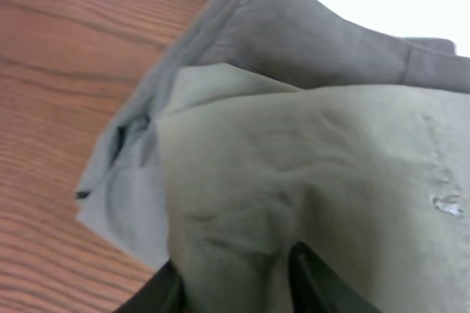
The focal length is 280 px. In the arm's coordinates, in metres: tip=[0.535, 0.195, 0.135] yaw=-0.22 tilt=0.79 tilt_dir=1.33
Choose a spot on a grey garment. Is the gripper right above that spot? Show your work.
Grey garment: pixel (282, 38)
Where the gripper would land: (238, 255)
Gap right in the picture ≈ 0.036 m
Gap up in the picture ≈ 0.184 m
Picture right, in the arm's axes = (cos(yaw), sin(yaw)) = (cos(-0.22), sin(-0.22)) = (0.976, -0.218)
Picture up, in the arm's axes = (-sin(yaw), cos(yaw)) = (0.218, 0.976)
Move = gap right × picture right + gap up × picture up = 0.036 × (0.976, -0.218) + 0.184 × (0.218, 0.976) = (0.075, 0.172) m
Goal = tip + move = (0.535, 0.195) + (0.075, 0.172) = (0.610, 0.367) m
Distance to move = √(0.075² + 0.172²) = 0.188 m
Lined up (within 0.02 m)? 0.188 ≥ 0.02, so no
